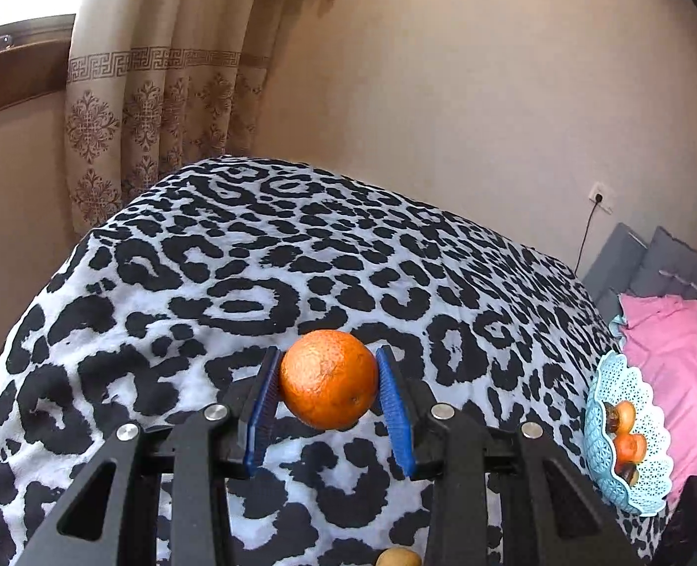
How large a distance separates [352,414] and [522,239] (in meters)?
1.35

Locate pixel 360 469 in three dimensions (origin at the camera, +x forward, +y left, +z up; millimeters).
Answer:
(163, -9, -116)

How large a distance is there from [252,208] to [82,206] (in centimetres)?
46.9

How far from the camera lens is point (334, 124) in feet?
3.50

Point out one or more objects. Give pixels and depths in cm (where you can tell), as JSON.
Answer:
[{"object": "pink pillow", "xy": [677, 345]}, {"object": "light blue basket", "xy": [647, 483]}, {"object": "leopard-print bed", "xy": [233, 271], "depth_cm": 23.9}]

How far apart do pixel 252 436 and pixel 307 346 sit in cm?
4.2

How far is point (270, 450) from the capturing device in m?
0.15

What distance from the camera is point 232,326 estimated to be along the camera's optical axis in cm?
19.4

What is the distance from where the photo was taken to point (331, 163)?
1162 millimetres

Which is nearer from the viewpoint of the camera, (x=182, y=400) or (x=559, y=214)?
(x=182, y=400)

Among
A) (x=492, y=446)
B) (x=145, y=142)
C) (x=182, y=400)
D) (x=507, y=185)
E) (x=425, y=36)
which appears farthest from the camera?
(x=507, y=185)

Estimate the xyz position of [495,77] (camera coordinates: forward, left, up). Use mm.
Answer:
(847, -564, 758)

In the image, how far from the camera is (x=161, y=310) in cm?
18.7

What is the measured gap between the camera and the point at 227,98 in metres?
0.73

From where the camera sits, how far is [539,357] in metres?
0.29

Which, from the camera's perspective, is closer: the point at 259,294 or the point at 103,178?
the point at 259,294

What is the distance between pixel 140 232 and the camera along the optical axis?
22.4 centimetres

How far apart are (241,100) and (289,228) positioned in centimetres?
97.7
